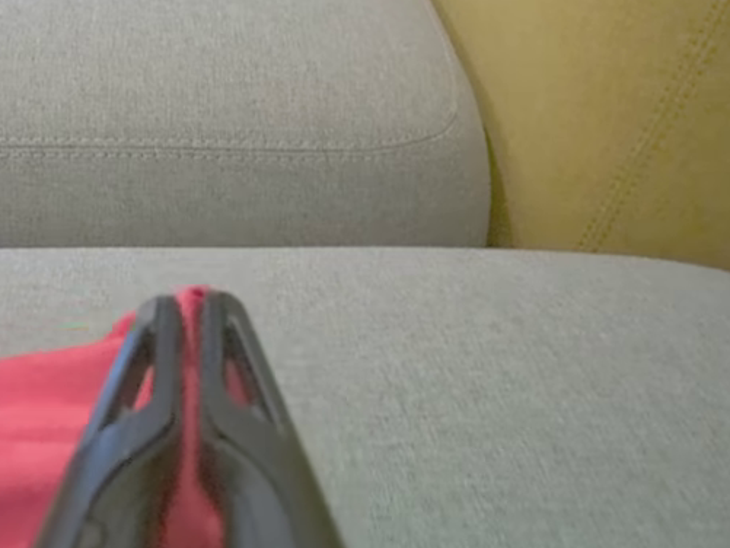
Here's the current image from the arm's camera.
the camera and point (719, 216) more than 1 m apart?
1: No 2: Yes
1
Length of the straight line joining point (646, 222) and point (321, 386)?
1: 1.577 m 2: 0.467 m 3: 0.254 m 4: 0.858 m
3
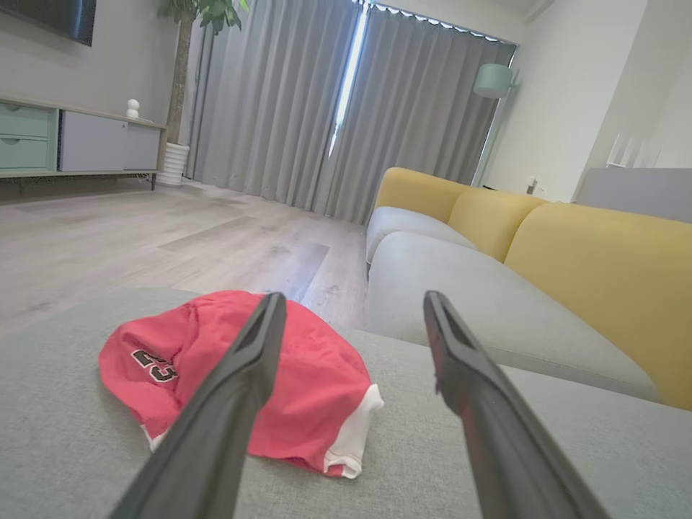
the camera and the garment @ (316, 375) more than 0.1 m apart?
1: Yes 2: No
1
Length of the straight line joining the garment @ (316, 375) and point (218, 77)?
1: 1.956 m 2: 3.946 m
2
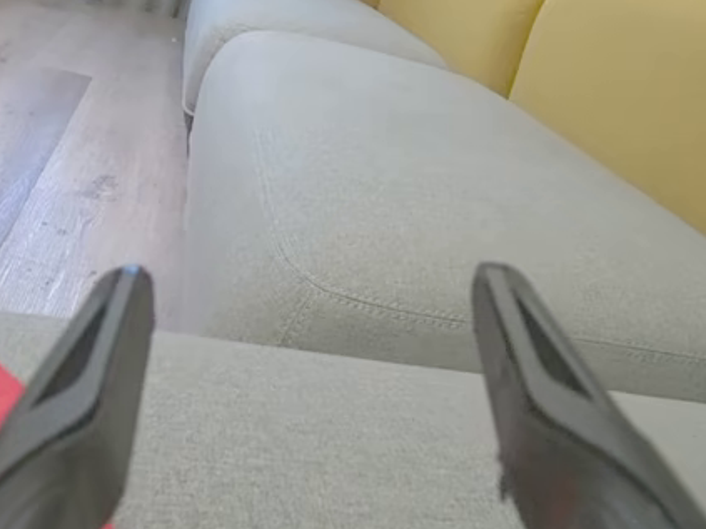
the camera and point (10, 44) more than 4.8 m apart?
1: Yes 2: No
2
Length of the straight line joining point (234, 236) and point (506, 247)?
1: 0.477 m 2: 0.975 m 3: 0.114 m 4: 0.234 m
4
